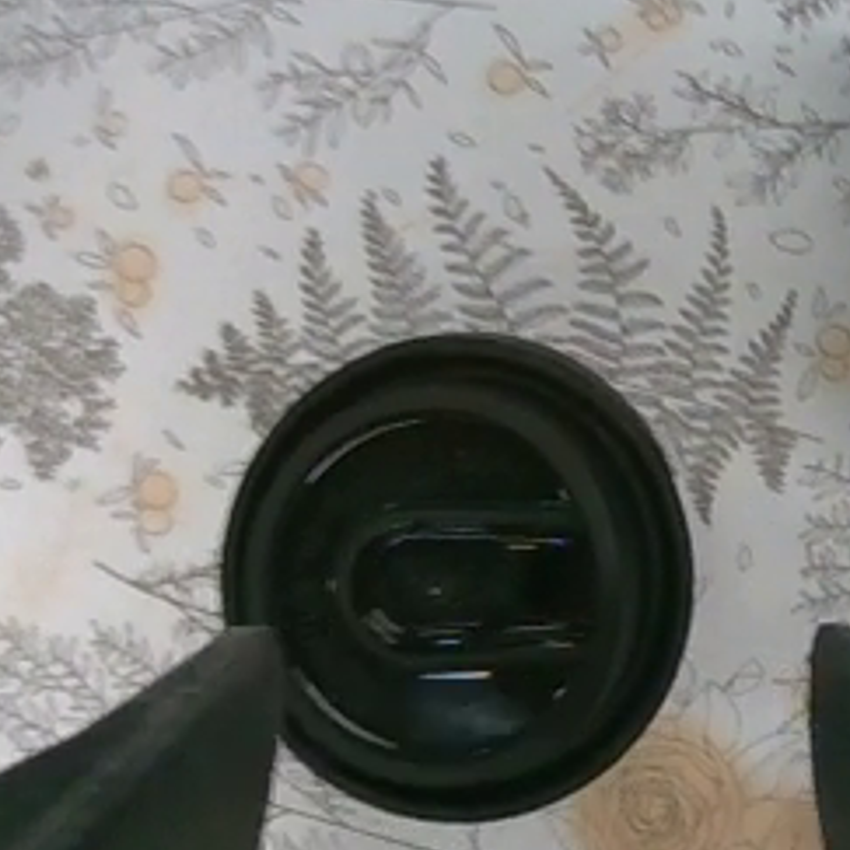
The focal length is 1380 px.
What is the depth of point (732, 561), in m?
0.34
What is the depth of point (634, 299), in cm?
34.5
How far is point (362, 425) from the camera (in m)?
0.24
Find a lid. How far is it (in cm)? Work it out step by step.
Position in the image: (456, 536)
Endpoints: (360, 363), (568, 791)
Size in the image = √((568 - 360)² + (791 - 363)²) = 476 px
Physical size ≈ 8.6 cm
Distance = focal length × physical size / size in the image = 1380 × 8.6 / 476 = 24.9 cm
